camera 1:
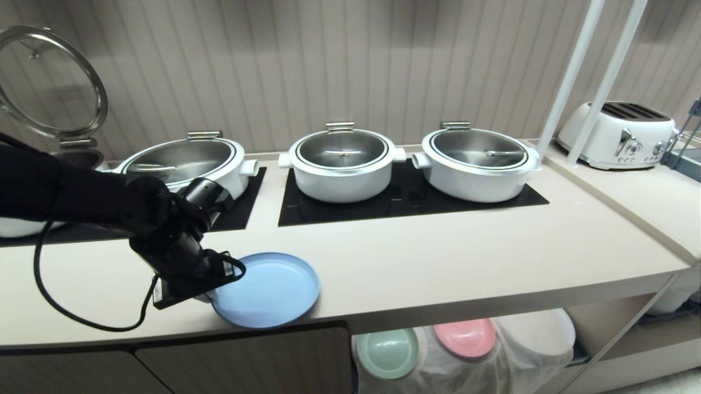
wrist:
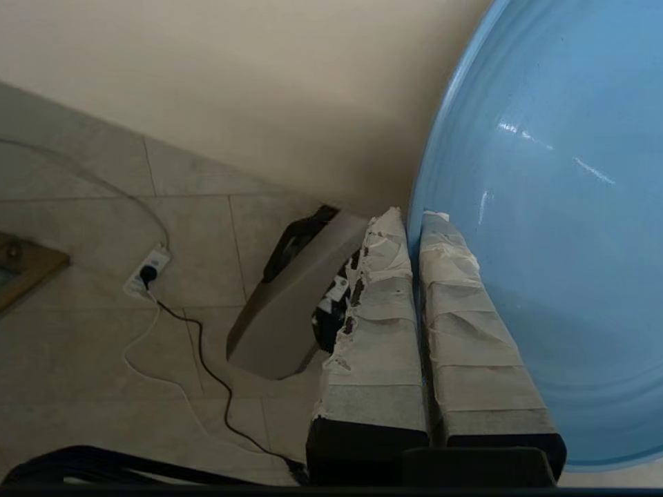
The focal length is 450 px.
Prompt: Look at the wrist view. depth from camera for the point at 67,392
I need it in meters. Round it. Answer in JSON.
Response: {"estimate_m": 1.5}

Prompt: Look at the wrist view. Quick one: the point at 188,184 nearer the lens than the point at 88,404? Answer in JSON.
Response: {"estimate": true}

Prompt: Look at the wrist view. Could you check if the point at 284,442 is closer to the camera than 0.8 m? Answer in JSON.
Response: {"estimate": false}

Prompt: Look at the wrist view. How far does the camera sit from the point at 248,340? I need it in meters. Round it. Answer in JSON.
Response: {"estimate_m": 1.0}

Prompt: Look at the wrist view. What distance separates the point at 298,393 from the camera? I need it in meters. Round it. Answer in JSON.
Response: {"estimate_m": 1.4}

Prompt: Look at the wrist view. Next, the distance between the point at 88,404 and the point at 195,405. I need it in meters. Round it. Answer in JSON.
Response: {"estimate_m": 0.3}

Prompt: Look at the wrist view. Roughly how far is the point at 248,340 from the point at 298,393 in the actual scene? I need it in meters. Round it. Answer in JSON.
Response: {"estimate_m": 0.5}

